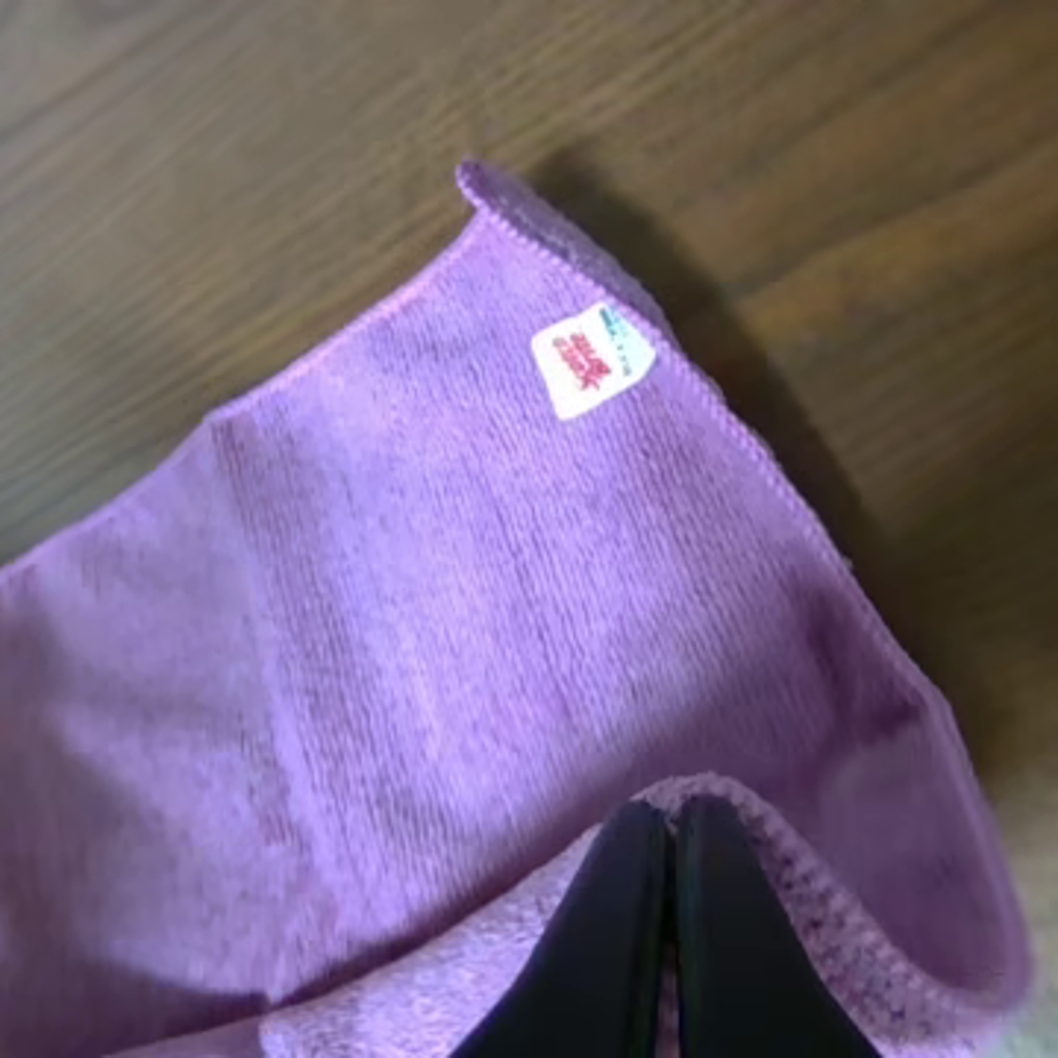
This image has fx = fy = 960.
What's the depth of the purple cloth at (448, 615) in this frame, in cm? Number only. 22
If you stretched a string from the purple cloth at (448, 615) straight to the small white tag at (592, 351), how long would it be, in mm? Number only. 68
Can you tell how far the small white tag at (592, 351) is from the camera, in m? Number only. 0.21
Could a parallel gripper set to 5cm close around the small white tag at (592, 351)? Yes
